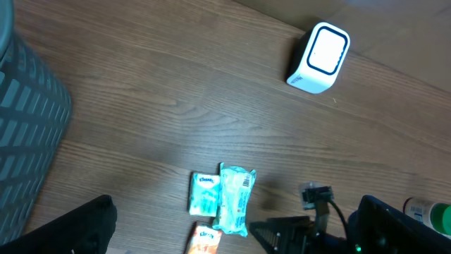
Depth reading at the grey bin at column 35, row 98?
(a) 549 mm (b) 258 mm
b
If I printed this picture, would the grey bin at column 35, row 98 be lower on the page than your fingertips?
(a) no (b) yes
a
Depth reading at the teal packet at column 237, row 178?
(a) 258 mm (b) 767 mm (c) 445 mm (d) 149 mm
c
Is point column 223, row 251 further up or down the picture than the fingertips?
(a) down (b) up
a
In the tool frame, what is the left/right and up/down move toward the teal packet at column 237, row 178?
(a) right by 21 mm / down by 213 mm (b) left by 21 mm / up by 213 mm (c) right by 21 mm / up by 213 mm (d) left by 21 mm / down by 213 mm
a
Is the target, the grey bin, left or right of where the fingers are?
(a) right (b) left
b
